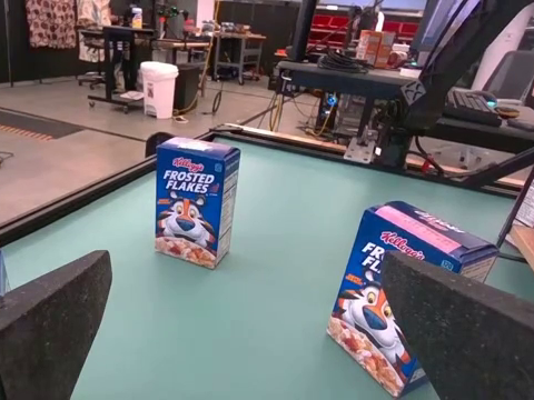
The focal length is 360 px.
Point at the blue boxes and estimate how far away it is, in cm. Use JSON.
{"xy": [195, 200], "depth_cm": 35.9}
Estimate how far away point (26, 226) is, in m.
0.40
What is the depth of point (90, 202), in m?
0.49
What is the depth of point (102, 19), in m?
4.74
